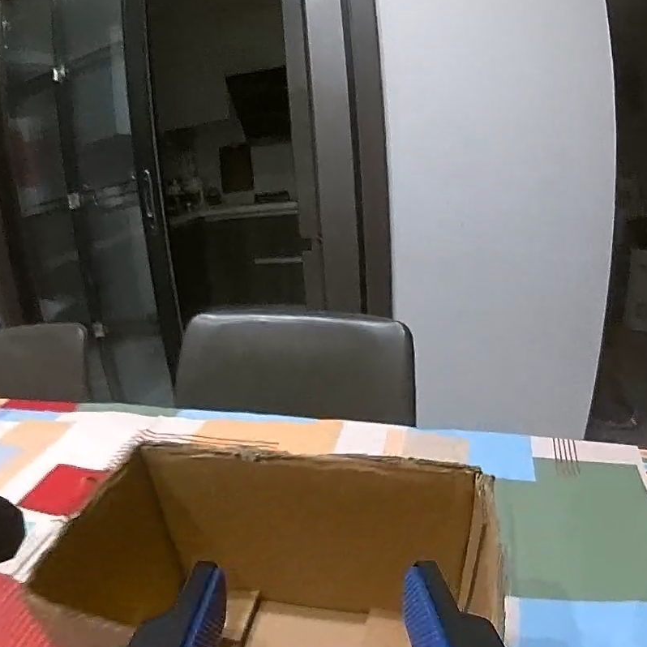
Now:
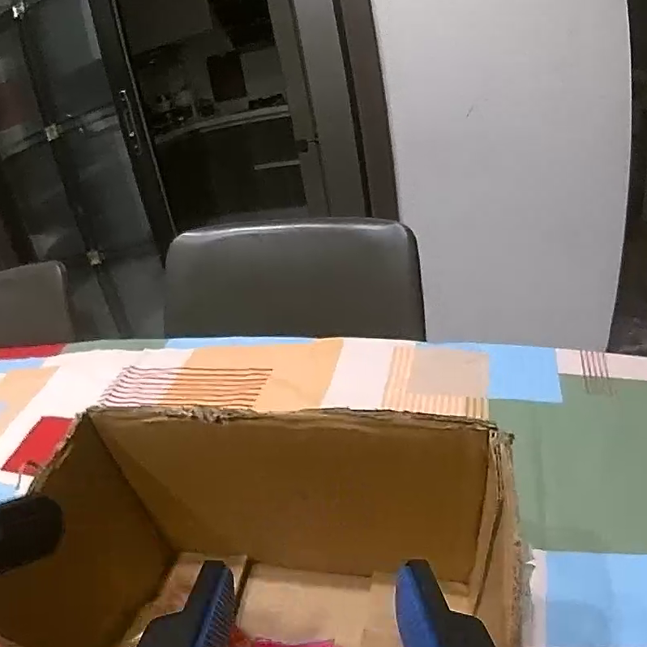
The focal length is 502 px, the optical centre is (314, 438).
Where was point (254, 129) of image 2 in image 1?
[259, 223]
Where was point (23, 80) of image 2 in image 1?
[53, 143]
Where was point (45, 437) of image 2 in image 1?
[62, 481]
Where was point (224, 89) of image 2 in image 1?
[232, 180]
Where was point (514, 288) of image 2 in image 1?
[495, 390]
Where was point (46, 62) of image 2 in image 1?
[77, 131]
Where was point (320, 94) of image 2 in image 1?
[328, 195]
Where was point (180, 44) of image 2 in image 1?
[196, 129]
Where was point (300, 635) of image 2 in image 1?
out of view
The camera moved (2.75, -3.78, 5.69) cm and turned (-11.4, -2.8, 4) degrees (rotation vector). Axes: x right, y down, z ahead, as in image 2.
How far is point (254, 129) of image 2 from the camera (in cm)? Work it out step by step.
Match in image 1: (259, 223)
Lens distortion: too large to triangulate
Depth ≈ 282.7 cm
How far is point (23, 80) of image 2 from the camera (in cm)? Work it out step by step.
Match in image 1: (53, 143)
Lens distortion: too large to triangulate
Depth ≈ 115.5 cm
